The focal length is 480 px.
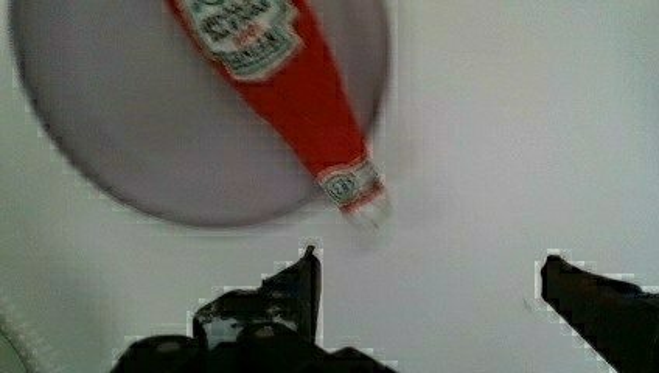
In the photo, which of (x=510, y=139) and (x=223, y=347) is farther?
(x=510, y=139)

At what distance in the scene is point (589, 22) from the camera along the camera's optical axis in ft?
1.057

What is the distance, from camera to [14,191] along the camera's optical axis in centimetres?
31.5

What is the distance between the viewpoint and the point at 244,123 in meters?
0.316

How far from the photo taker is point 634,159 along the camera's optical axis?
1.024ft

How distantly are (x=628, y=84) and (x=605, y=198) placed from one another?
0.078 meters

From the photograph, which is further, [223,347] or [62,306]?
[62,306]

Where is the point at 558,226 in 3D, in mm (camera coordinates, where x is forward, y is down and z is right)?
(306, 28, 141)

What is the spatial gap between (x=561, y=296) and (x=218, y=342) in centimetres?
10.5

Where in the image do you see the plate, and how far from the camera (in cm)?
[117, 132], 31.7 cm

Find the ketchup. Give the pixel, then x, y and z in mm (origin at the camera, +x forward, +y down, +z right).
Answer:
(300, 100), at (272, -46, -21)

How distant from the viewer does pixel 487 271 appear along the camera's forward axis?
0.302 meters

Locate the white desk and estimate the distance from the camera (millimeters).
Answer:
(504, 117), 317 millimeters

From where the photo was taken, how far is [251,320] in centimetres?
10.6

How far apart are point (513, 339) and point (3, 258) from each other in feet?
1.077

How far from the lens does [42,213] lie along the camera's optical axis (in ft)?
1.031

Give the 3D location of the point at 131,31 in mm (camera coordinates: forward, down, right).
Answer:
(313, -97, -134)

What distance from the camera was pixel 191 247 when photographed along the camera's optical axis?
30.9cm

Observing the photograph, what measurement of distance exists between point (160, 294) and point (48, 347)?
79mm
